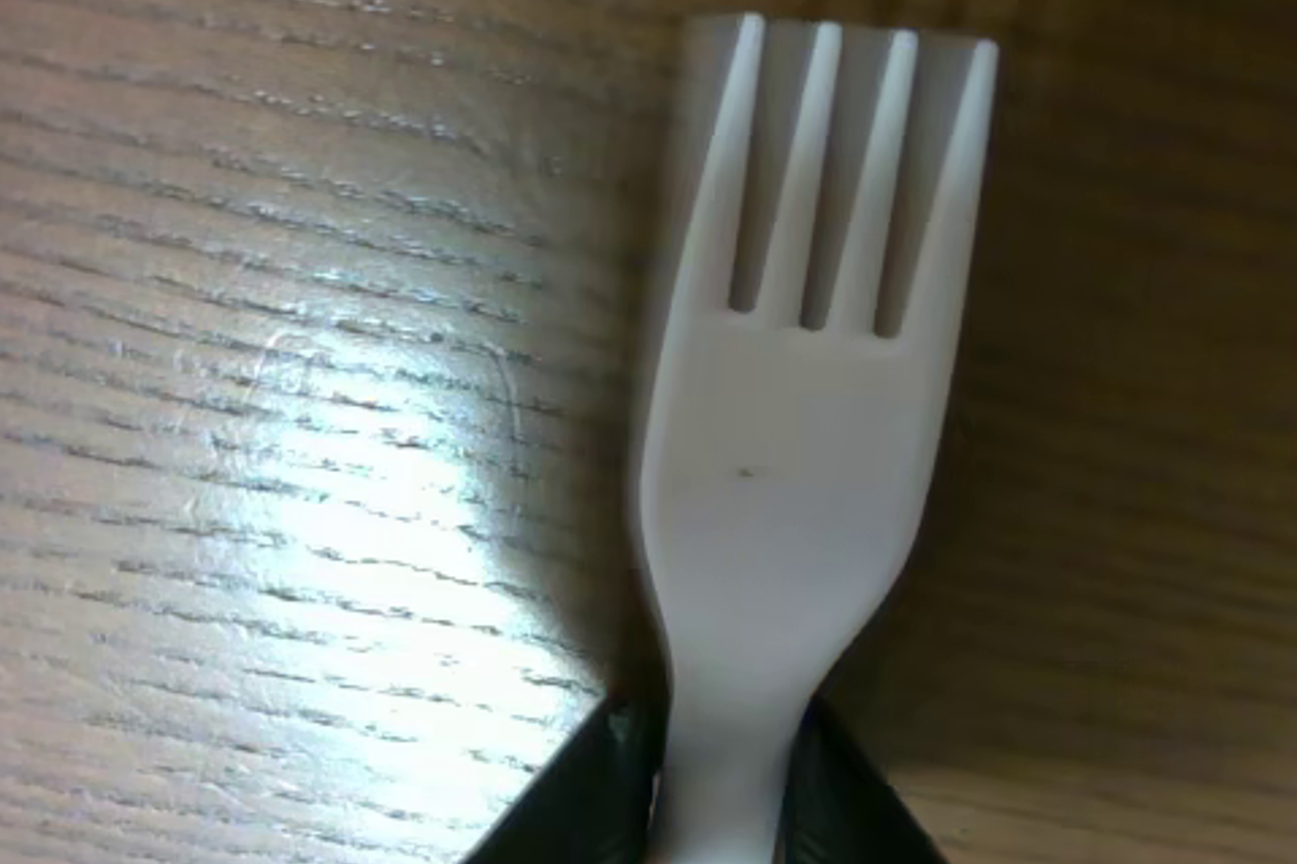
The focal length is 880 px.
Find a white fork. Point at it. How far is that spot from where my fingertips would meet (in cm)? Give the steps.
Where the fingertips would meet: at (705, 768), depth ≈ 9.5 cm
White fork: at (808, 299), depth ≈ 7.6 cm
Ahead = object depth − fingertip depth = 7.6 − 9.5 = -1.9 cm
Right of the fingertips ≈ 0.9 cm
Down from the fingertips ≈ -4.7 cm
Total distance = √(ahead² + right² + down²) = √((-1.9)² + 0.9² + (-4.7)²) = 5.1 cm
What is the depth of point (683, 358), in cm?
7.6
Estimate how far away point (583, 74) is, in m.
0.073
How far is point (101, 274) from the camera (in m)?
0.079
